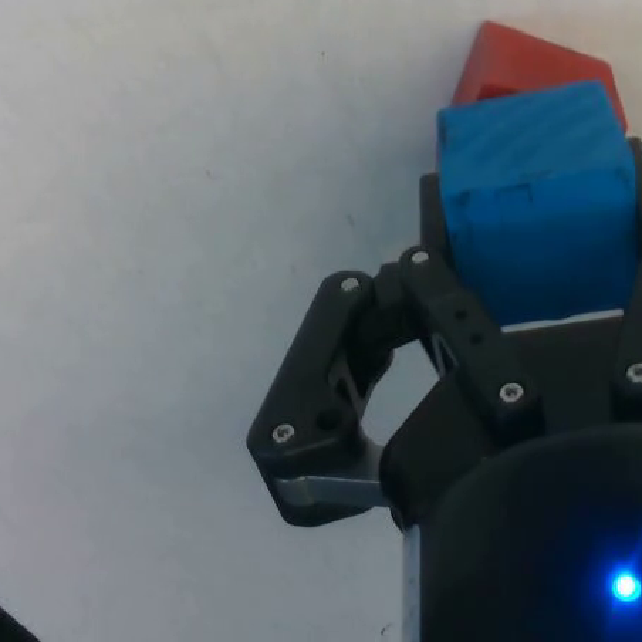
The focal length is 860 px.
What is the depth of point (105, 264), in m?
0.375
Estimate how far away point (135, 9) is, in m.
0.304
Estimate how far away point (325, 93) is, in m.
0.321
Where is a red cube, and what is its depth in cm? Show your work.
Position in the image: (523, 66)
Endpoints: (466, 62), (615, 84)
Size in the image = √((615 - 466)² + (84 - 62)²) = 151 px
True size ≈ 5.1 cm
Distance = focal length × true size / size in the image = 860 × 5.1 / 151 = 29.0 cm
